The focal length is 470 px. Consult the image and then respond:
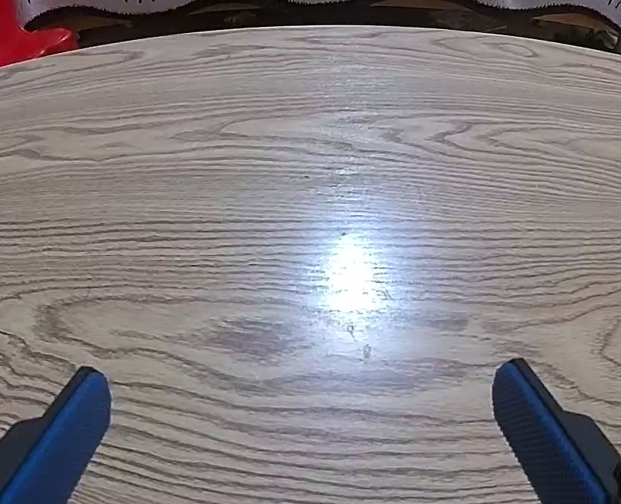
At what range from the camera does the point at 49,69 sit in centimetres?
45.8

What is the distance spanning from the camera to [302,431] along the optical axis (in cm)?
20.0

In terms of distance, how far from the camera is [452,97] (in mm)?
370

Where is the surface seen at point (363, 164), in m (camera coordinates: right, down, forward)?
(0.036, -0.059, 0.314)

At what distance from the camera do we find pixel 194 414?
0.674ft

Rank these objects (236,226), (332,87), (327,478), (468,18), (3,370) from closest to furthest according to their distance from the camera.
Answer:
(327,478)
(3,370)
(236,226)
(332,87)
(468,18)

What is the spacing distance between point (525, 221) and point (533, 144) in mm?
89

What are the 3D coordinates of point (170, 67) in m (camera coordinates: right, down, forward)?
(-0.138, -0.181, 0.426)

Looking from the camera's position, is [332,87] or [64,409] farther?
[332,87]

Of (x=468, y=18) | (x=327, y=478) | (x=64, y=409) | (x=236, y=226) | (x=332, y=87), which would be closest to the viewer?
(x=64, y=409)

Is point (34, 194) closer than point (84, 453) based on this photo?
No

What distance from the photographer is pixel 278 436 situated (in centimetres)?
19.8

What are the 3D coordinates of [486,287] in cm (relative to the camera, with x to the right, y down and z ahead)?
(9.6, 2.0, 24.6)

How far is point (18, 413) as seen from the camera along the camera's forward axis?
20.2 cm

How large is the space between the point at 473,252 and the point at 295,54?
0.893 feet

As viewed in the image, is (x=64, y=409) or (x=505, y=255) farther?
(x=505, y=255)

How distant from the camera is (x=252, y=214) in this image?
0.288 m

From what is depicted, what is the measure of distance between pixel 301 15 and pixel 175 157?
2.559ft

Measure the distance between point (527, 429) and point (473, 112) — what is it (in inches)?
12.40

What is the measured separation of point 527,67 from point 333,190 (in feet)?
0.885

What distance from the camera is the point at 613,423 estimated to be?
18.7cm

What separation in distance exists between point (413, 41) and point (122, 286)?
0.366 meters

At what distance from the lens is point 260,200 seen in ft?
0.970
